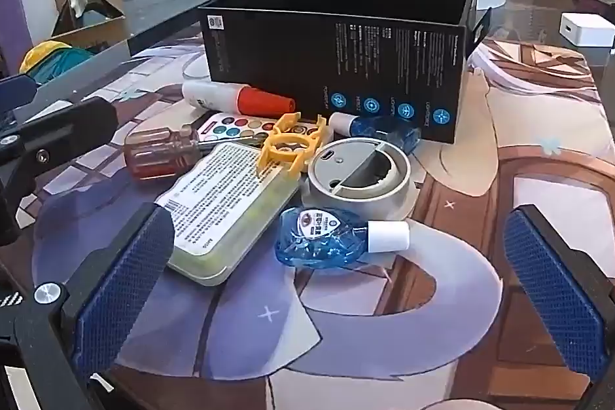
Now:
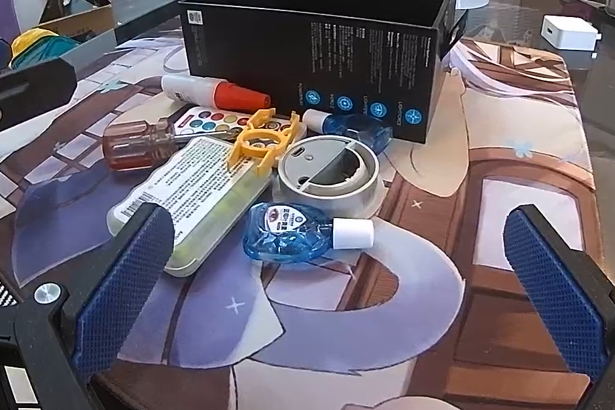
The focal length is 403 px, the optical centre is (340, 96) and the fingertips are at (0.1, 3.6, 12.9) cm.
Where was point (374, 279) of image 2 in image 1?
[411, 282]
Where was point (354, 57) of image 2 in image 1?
[380, 58]
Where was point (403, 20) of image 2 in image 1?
[429, 19]
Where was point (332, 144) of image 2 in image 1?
[361, 146]
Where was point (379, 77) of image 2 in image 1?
[406, 77]
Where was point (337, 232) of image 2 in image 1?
[372, 235]
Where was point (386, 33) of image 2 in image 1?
[413, 32]
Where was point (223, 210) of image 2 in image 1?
[253, 216]
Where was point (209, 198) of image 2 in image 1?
[238, 204]
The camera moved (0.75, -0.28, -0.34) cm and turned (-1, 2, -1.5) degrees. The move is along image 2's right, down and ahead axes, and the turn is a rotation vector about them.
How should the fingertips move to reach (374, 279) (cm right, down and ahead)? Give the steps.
Match in image 1: (411, 282)
Lens distortion: too large to triangulate
Estimated depth ≈ 15.7 cm
Right of the camera ≈ 1.5 cm
Down from the camera ≈ 7.7 cm
Offset = (right, down, depth) - fingertips = (1.5, 7.7, 15.7) - (0.1, 3.6, 12.9) = (1.4, 4.1, 2.8) cm
Between the fingers? no
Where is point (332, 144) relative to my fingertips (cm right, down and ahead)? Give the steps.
Match in image 1: (361, 146)
Lens distortion: small
Corrected for the turn = (361, 146) rotated by (1, -2, 1.5) degrees = (346, 139)
Parallax in x = 346 - 332 = 14 px
Pixels from centre = 346 - 340 = 6 px
Depth = (focal length * move right - pixels from centre * move ahead) / parallax = (403 * 0.75 - 6 * (-0.34)) / 14 = (302.25 - (-2.04)) / 14 = 304.29 / 14 = 21.7 cm
Right of the camera = (x - centre x) * depth / focal length = (332 - 340) * 21.7 / 403 = -0.4 cm
Down from the camera = (y - centre y) * depth / focal length = (144 - 96) * 21.7 / 403 = 2.6 cm
Offset = (right, down, depth) - fingertips = (-0.4, 2.6, 21.7) - (0.1, 3.6, 12.9) = (-0.5, -1.0, 8.8) cm
Between the fingers? no
